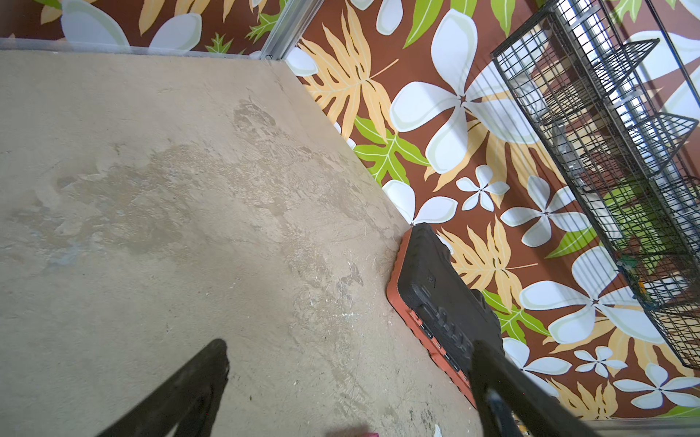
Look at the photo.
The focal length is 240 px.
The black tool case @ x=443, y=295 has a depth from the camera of 39 cm.
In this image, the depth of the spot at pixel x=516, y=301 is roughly 60 cm.
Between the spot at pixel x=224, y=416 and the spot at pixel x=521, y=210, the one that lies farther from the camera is the spot at pixel x=521, y=210.
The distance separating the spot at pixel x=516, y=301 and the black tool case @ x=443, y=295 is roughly 34 cm.
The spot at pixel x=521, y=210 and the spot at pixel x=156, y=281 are 60 cm apart.
